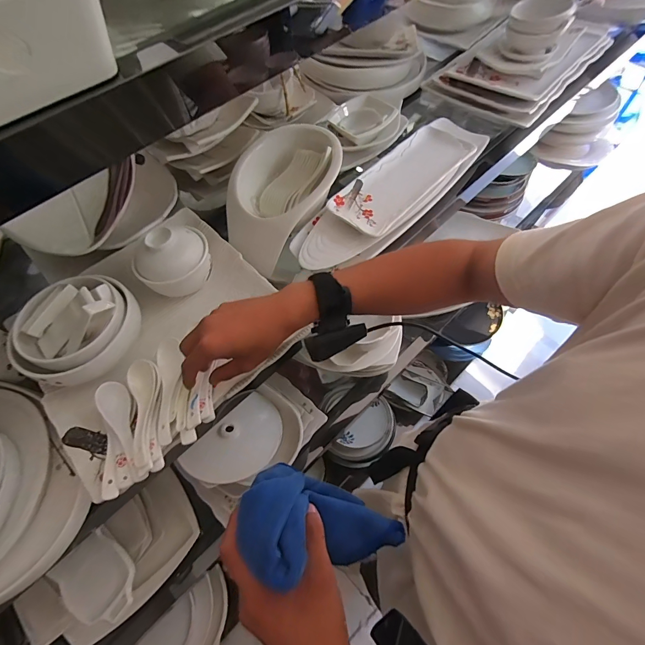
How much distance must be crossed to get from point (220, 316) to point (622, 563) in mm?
341

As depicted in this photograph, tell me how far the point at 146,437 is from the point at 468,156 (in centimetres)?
67.5

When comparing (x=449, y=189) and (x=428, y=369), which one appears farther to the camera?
(x=428, y=369)

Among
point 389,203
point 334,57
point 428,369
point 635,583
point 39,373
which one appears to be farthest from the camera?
point 428,369

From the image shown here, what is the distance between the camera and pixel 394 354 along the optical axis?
74.2 centimetres

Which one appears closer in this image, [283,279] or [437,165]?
[437,165]

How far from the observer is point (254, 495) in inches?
10.08

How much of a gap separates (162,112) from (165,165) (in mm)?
89

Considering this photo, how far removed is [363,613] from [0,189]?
1.475 m

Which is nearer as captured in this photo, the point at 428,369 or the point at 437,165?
the point at 437,165

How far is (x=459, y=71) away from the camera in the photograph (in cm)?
76.9

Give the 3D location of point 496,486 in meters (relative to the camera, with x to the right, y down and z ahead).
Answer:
(0.136, 0.128, 0.270)

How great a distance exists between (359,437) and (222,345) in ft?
2.712

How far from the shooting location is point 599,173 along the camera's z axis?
2.164m

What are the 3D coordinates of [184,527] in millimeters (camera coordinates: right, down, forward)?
(-277, 411, 692)

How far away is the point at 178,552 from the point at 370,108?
0.982 m

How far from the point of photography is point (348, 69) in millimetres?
783

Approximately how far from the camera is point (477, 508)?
0.902 ft

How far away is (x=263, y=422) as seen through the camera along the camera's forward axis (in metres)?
0.723

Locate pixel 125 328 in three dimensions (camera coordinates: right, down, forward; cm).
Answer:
(-26.2, 0.8, 46.0)

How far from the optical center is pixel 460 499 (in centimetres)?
29.7

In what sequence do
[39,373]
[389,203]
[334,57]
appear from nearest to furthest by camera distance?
1. [39,373]
2. [389,203]
3. [334,57]

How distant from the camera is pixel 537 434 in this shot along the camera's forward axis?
0.246 metres
